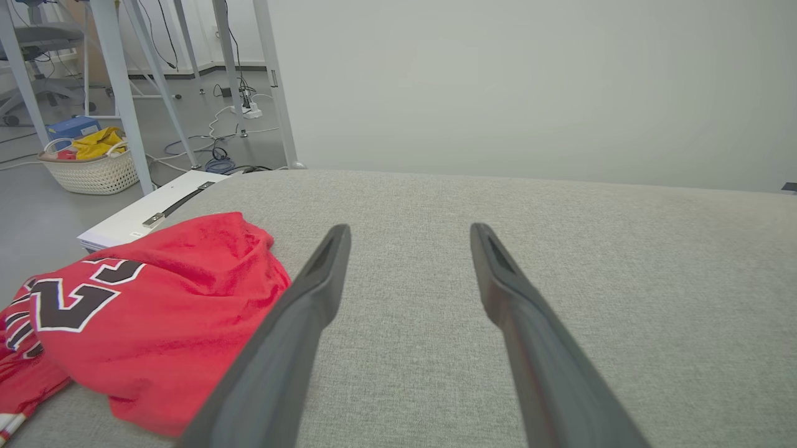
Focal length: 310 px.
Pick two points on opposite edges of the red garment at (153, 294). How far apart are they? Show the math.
Physical size ~ 17.1 cm
Edges: (86, 386), (212, 215)
Apparent size = sqrt((212 - 86)**2 + (386 - 215)**2) = 212 px
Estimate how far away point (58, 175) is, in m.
1.041
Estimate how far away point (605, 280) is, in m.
0.280
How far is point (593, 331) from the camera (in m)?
0.239
